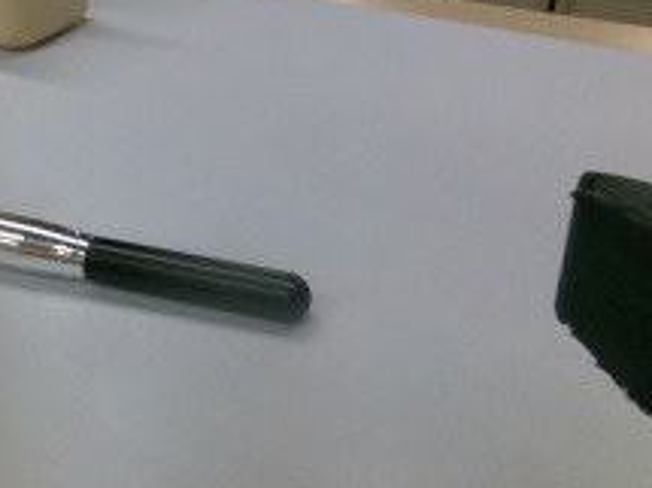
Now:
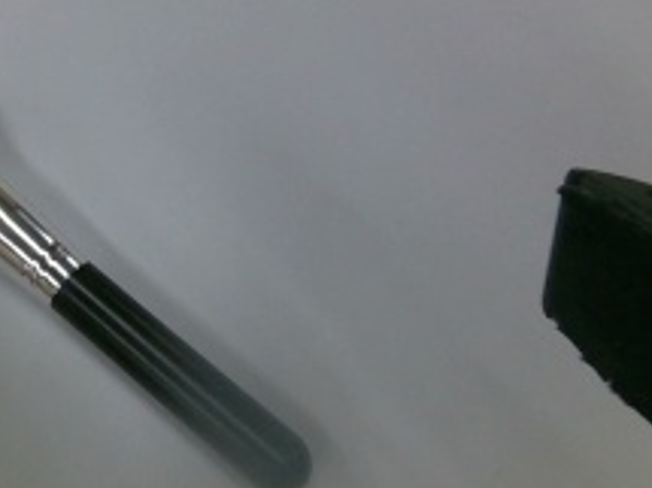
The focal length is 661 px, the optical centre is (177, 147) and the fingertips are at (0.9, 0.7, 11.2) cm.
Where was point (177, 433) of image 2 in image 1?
[196, 319]
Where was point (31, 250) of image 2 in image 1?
[57, 239]
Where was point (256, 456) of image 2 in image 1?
[266, 292]
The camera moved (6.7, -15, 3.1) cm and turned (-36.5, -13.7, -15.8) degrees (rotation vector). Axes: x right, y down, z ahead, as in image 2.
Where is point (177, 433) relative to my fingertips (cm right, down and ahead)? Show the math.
In image 1: (196, 319)
Lens distortion: small
Corrected for the turn = (196, 319) rotated by (36.5, 13.7, 15.8) degrees = (377, -94)
Shift in y = -94 - 433 = -527 px
Pixels from centre = -94 - 147 = -241 px
Depth = (focal length * move down - pixels from centre * move ahead) / shift = (661 * (-15) - (-241) * 3.1) / (-527) = (-9915 - (-747.1)) / (-527) = -9167.9 / (-527) = 17.4 cm
Right of the camera = (x - centre x) * depth / focal length = (177 - 177) * 17.4 / 661 = 0.0 cm
Down from the camera = (y - centre y) * depth / focal length = (433 - 147) * 17.4 / 661 = 7.5 cm
From the fingertips = (right, down, depth) - fingertips = (0.0, 7.5, 17.4) - (0.9, 0.7, 11.2) = (-0.9, 6.8, 6.2) cm
Between the fingers? no
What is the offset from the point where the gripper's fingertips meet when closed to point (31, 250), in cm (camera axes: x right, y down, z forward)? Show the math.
In image 1: (57, 239)
Lens distortion: small
Corrected for the turn = (57, 239) rotated by (36.5, 13.7, 15.8) degrees = (257, -226)
Shift in y = -226 - 250 = -476 px
Pixels from centre = -226 - 147 = -373 px
Depth = (focal length * move down - pixels from centre * move ahead) / shift = (661 * (-15) - (-373) * 3.1) / (-476) = (-9915 - (-1156.3)) / (-476) = -8758.7 / (-476) = 18.4 cm
Right of the camera = (x - centre x) * depth / focal length = (31 - 177) * 18.4 / 661 = -4.1 cm
Down from the camera = (y - centre y) * depth / focal length = (250 - 147) * 18.4 / 661 = 2.9 cm
From the fingertips = (right, down, depth) - fingertips = (-4.1, 2.9, 18.4) - (0.9, 0.7, 11.2) = (-5.0, 2.2, 7.2) cm
Between the fingers? no
